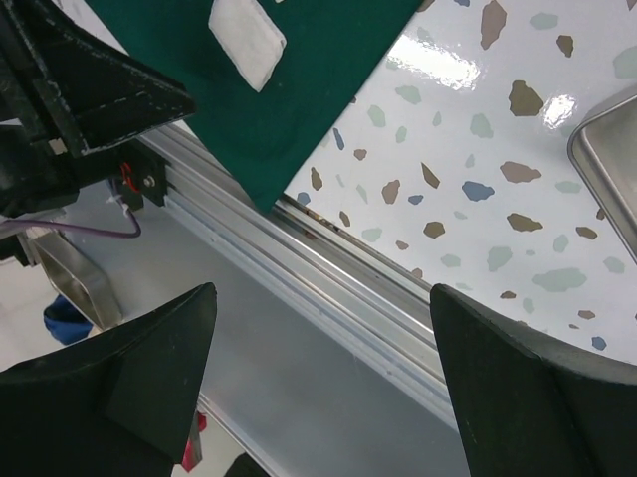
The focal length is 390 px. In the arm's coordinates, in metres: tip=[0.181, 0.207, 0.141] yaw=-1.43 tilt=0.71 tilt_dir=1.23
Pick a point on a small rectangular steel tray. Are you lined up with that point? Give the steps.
Small rectangular steel tray: at (602, 144)
Spot straight below the gripper: (457, 179)
Offset right in the image ≈ 0.066 m
Offset up in the image ≈ 0.036 m
Image right, in the arm's axes = (cos(yaw), sin(yaw)) = (cos(-1.43), sin(-1.43)) = (0.140, -0.990)
Image up, in the arm's axes = (-sin(yaw), cos(yaw)) = (0.990, 0.140)
Move = offset right * image right + offset up * image up = 0.066 * (0.140, -0.990) + 0.036 * (0.990, 0.140) = (0.045, -0.060) m
Target = tip + move = (0.181, 0.207) + (0.045, -0.060) = (0.226, 0.147) m
Distance to move = sqrt(0.045^2 + (-0.060)^2) = 0.075 m
Lined up (within 0.02 m)? 0.075 >= 0.02, so no
